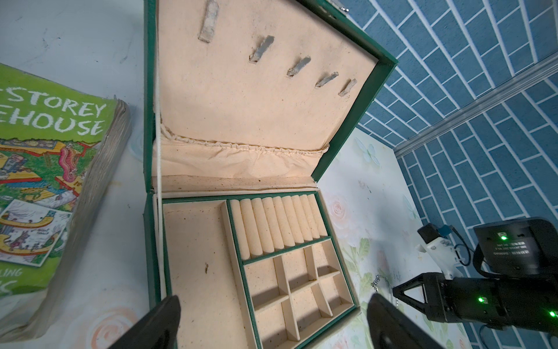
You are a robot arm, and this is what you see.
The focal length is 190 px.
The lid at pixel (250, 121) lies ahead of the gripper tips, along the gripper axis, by 0.141 metres.
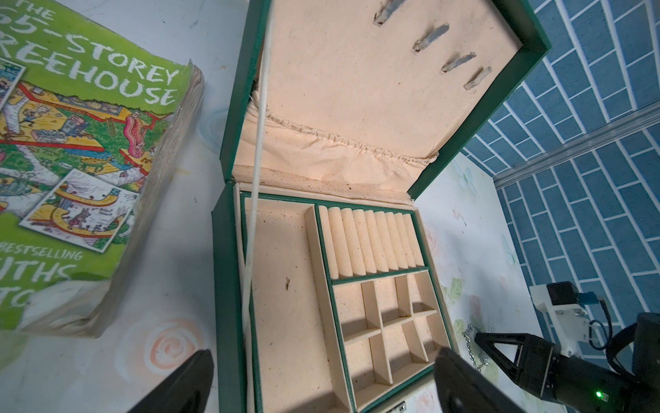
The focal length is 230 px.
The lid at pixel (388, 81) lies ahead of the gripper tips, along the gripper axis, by 0.141 metres.
